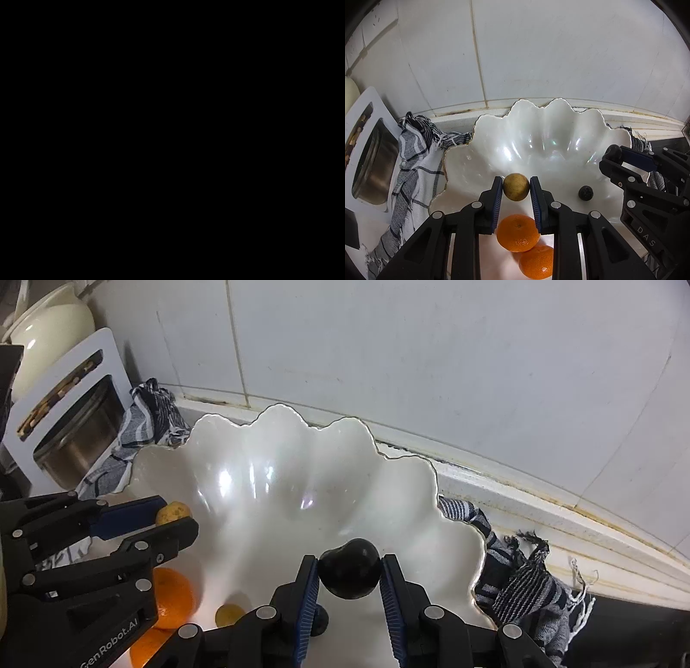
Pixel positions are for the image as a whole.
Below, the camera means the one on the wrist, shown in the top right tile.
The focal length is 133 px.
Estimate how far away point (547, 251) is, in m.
0.100
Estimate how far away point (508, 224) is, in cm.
11.8
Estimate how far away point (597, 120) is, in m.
0.180
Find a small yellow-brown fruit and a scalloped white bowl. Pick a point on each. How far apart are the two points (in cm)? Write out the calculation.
Small yellow-brown fruit: pixel (516, 187), depth ~ 11.0 cm
Scalloped white bowl: pixel (530, 138), depth ~ 19.3 cm
Gap across the image ~ 5.1 cm
Depth gap = 19.3 - 11.0 = 8.3 cm
Total distance = sqrt(gap across the image**2 + depth gap**2) = sqrt(5.1**2 + 8.3**2) = 9.7 cm
